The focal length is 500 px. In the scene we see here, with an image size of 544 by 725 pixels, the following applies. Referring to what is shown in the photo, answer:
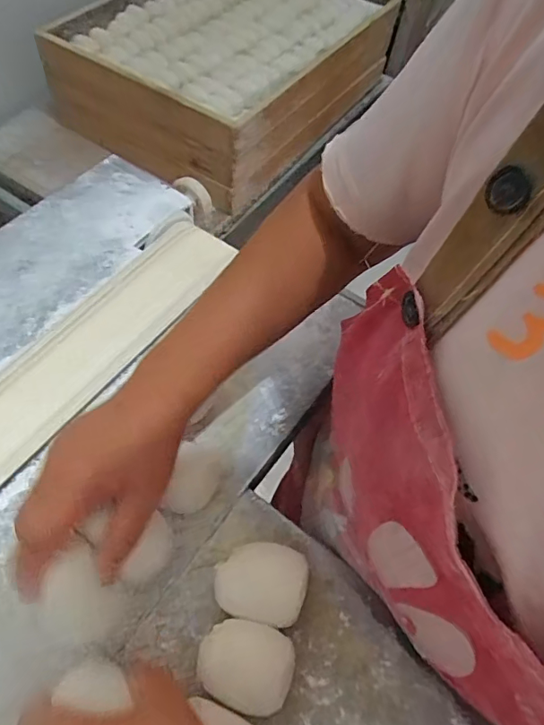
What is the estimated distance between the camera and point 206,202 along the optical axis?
62.1 centimetres

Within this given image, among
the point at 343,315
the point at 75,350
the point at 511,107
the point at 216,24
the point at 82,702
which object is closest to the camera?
the point at 511,107

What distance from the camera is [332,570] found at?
0.405 metres

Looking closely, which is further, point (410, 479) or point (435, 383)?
point (410, 479)

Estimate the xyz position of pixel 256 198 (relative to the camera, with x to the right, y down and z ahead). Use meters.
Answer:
(-0.037, -0.394, 1.199)

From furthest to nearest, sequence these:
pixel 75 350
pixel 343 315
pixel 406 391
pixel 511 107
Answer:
pixel 343 315, pixel 75 350, pixel 406 391, pixel 511 107

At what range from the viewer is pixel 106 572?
0.319 m

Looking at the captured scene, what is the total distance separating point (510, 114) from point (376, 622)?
347 millimetres

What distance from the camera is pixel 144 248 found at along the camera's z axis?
56.1 centimetres

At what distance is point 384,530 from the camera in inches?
12.26

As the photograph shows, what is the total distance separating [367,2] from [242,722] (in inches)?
61.12

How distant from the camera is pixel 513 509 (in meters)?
0.233

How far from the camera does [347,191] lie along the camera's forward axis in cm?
32.6

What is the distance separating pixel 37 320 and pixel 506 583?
450mm

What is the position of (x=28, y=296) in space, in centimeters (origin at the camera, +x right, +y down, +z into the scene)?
(-25.1, -6.8, 50.9)

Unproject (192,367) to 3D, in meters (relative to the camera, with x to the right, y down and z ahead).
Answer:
(-0.052, 0.003, 0.328)

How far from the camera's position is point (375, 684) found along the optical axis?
365 millimetres

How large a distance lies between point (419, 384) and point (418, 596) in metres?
0.140

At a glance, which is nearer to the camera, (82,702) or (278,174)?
(82,702)

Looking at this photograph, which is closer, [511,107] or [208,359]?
[511,107]

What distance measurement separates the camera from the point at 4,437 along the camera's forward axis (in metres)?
0.424

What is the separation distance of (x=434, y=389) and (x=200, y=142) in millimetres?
946

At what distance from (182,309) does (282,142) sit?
81.8 centimetres
